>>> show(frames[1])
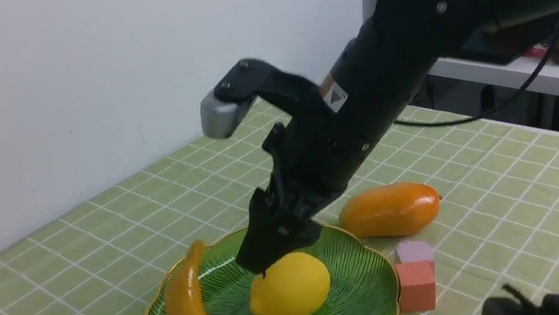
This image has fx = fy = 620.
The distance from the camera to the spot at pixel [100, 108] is 78.7 centimetres.
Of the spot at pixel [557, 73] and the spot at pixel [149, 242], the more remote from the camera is the spot at pixel [557, 73].
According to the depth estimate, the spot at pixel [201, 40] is 87.5 centimetres from the camera.
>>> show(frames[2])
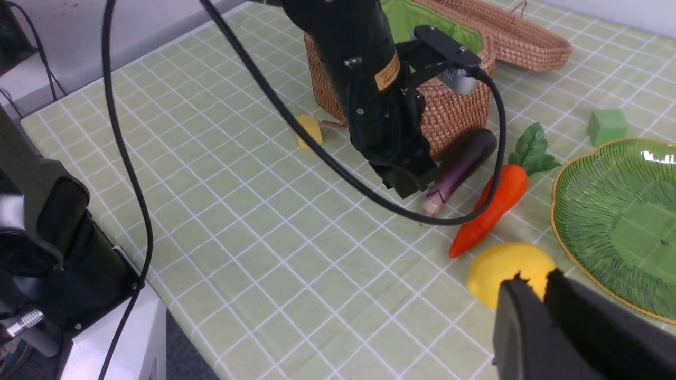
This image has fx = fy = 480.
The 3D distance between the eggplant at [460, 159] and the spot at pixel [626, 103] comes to 27.8 centimetres.
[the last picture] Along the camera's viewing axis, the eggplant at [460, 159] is 59.7 centimetres out.
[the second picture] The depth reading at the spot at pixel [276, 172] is 67.5 centimetres.
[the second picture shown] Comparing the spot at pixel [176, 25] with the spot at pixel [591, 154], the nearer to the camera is the spot at pixel [591, 154].
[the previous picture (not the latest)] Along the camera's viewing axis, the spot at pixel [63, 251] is 72.0 centimetres out.
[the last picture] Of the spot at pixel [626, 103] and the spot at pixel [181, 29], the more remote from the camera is the spot at pixel [181, 29].
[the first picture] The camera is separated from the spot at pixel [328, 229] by 64.7 centimetres.
